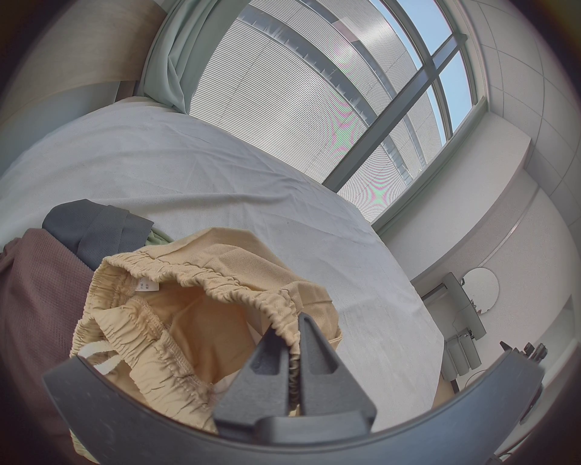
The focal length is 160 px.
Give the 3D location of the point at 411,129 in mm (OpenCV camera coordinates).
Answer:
(1182, -1006, 1109)

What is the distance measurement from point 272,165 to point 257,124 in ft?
1.200

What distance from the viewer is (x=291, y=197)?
1.981 ft

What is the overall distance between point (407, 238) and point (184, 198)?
2215 millimetres

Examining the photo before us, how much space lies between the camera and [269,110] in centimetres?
82.5

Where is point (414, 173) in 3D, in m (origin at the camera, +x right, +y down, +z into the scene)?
(1.532, -0.728, 1.546)

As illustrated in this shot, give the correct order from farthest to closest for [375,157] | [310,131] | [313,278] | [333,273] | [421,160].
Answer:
1. [421,160]
2. [375,157]
3. [310,131]
4. [333,273]
5. [313,278]

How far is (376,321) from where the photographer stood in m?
0.373

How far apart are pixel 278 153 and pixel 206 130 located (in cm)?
56.9

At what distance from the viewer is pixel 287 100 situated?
80.8 cm

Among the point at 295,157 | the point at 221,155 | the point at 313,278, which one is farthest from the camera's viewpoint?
the point at 295,157

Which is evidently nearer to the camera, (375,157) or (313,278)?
(313,278)

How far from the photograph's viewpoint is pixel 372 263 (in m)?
0.665

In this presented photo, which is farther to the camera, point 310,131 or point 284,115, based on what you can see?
point 310,131

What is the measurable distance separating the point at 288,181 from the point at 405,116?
1349 mm

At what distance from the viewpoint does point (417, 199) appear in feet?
5.300

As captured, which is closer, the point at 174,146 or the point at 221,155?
the point at 174,146

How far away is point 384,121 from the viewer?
1.031m

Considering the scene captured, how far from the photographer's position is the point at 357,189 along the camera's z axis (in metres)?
1.486

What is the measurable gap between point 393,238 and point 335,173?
1.210m

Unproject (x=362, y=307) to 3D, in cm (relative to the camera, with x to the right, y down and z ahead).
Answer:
(19.8, 20.3, 38.0)

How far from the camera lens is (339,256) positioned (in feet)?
1.651

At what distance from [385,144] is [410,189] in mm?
777
